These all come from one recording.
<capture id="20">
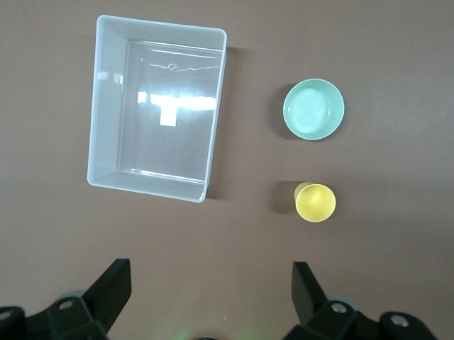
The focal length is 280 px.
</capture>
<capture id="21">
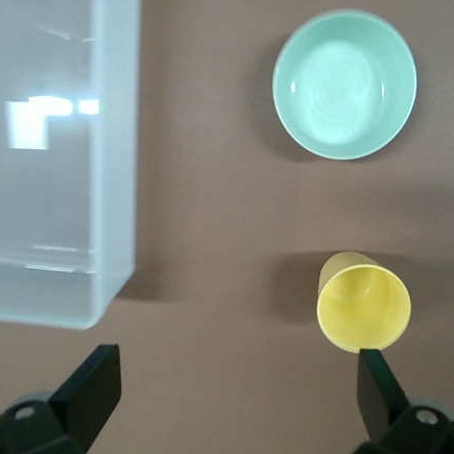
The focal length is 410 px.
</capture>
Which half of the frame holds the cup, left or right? right
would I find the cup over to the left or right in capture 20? right
